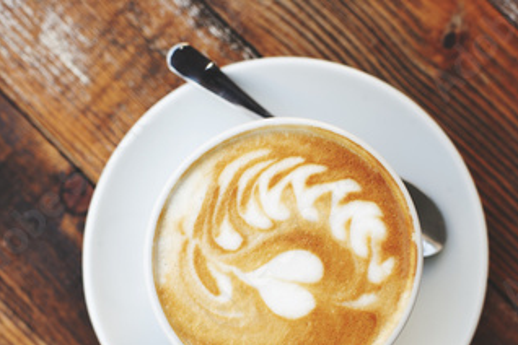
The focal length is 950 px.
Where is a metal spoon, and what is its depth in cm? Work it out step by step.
Position in the image: (238, 96)
Edge pixels: (170, 51), (443, 233)
Apparent size = √((443 − 170)² + (233 − 51)²) = 328 px
True size ≈ 12.7 cm
Depth = focal length × true size / apparent size = 950 × 12.7 / 328 = 36.8 cm
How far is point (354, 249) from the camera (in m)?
0.343
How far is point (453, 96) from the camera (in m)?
0.400
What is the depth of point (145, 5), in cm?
39.7
